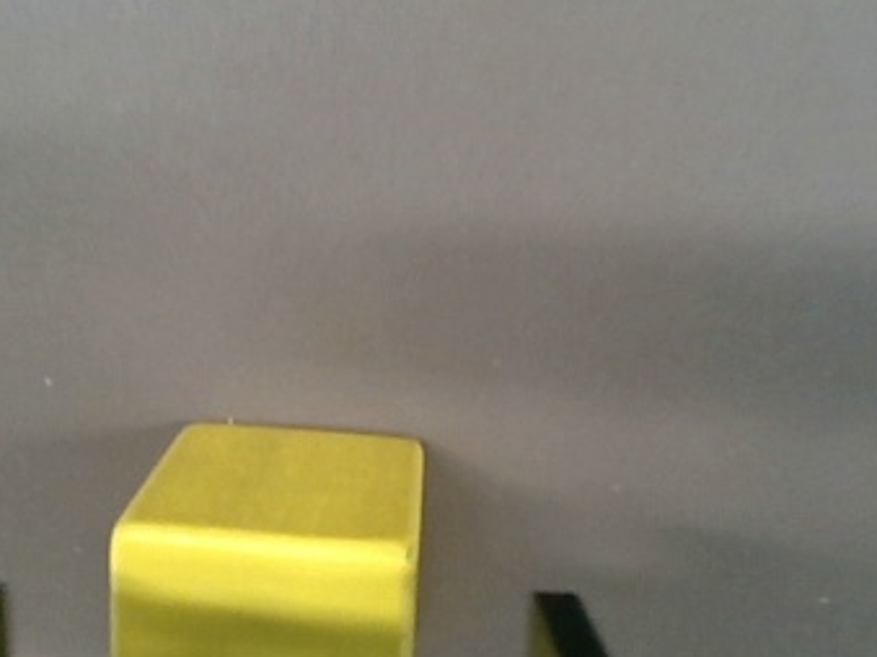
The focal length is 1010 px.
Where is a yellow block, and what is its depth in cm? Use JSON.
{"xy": [265, 549], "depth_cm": 15.7}
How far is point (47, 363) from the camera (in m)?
0.207
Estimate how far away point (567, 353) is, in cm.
19.7
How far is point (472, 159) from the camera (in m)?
0.191
